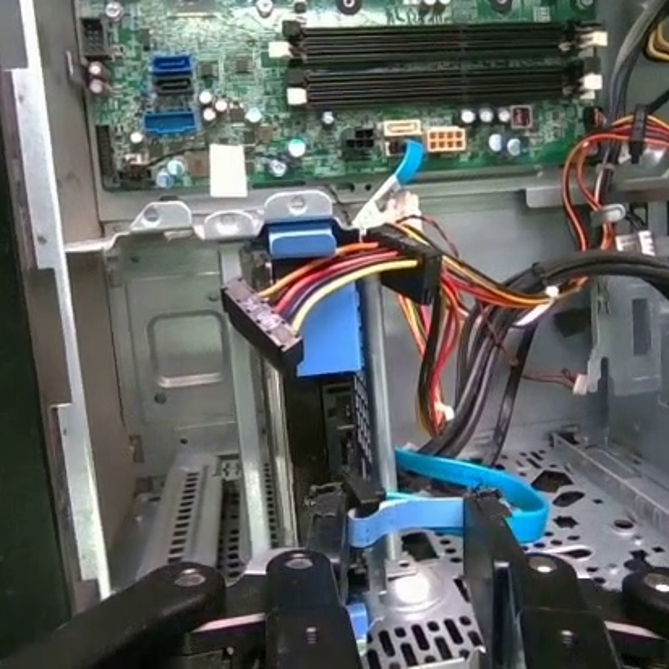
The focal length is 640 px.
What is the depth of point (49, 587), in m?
0.15
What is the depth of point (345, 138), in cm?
29.9
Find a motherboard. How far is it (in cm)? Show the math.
Location: (279, 36)
Edge pixels: (81, 42), (590, 42)
Apparent size = 590 - 81 = 509 px
Actual size ≈ 23.7 cm
Depth = focal length × actual size / apparent size = 640 × 23.7 / 509 = 29.8 cm
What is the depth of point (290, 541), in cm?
18.2
